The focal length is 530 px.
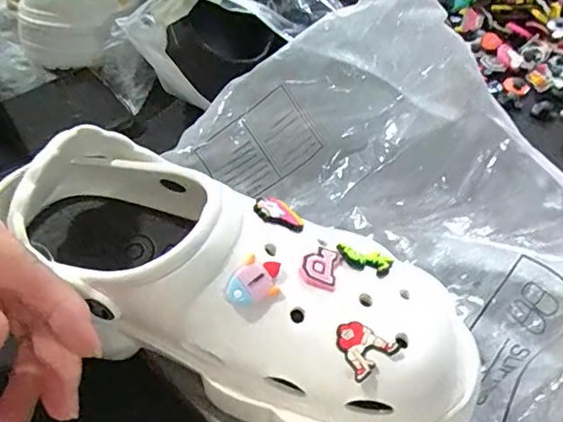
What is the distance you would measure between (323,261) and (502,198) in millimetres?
201

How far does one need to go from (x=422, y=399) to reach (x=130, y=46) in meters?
0.352

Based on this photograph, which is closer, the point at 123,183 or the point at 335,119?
the point at 123,183

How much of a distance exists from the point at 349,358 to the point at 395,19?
0.762ft

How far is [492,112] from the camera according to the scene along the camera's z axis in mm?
395

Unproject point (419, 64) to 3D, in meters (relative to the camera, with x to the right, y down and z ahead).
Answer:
(0.096, -0.103, 0.370)

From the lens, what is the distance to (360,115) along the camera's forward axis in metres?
0.371

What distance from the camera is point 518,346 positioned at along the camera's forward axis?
0.313 m

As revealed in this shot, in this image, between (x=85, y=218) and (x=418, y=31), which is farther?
(x=418, y=31)

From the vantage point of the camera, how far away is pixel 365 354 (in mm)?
233

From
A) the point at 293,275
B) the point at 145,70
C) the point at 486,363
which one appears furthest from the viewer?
the point at 145,70

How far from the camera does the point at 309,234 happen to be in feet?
0.914

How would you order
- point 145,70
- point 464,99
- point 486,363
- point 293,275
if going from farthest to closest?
point 145,70
point 464,99
point 486,363
point 293,275

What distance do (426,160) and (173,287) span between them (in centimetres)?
23.4

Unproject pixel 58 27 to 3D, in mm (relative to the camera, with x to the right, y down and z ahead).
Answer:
(-185, -152, 444)

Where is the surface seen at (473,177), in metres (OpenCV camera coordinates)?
(0.144, -0.025, 0.394)

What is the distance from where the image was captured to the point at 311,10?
0.403 metres

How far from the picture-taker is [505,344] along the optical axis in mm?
314

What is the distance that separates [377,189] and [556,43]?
28.4 centimetres

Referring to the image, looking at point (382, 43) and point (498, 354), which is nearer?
point (498, 354)

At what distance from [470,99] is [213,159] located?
194mm

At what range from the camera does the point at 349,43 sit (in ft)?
1.168

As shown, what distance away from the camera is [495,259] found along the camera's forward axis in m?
0.330
